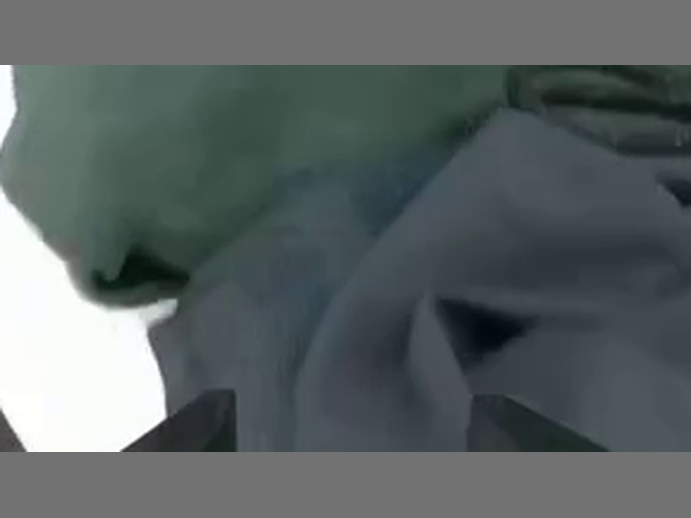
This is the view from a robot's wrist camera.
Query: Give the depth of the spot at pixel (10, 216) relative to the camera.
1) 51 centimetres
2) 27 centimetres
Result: 2
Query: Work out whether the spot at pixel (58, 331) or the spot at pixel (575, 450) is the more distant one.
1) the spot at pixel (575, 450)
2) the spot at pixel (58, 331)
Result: 2
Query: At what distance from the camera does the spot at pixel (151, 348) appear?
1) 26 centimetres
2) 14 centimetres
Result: 1
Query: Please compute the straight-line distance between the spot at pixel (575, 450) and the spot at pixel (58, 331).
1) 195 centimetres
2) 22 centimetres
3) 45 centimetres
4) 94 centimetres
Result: 2
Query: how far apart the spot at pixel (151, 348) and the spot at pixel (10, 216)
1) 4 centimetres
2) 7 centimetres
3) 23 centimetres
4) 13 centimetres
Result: 2
